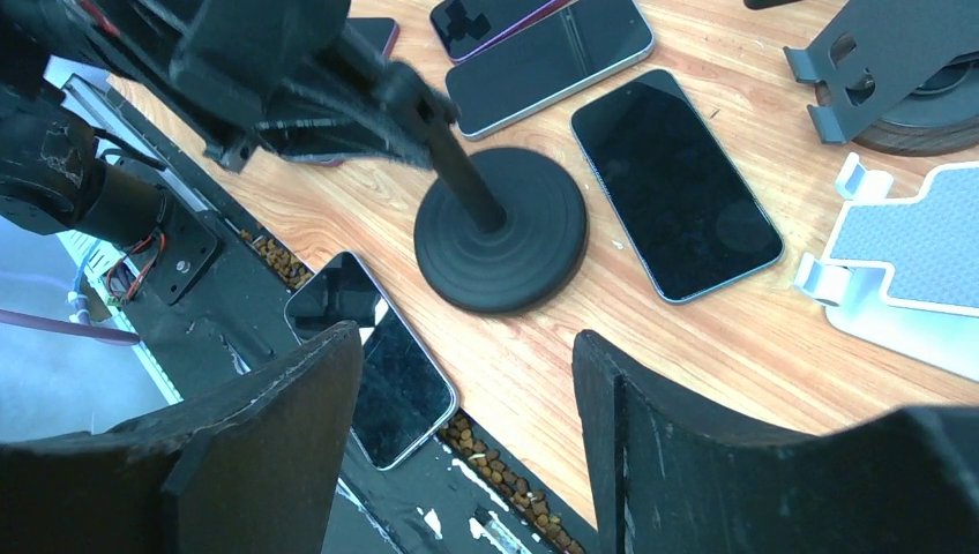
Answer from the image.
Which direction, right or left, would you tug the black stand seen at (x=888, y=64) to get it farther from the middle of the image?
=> Right.
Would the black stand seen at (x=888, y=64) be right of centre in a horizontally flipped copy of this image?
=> No.
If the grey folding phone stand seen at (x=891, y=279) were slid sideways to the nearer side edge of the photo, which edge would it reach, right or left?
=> Right.
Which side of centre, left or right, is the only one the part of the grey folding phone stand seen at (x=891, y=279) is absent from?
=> Left.
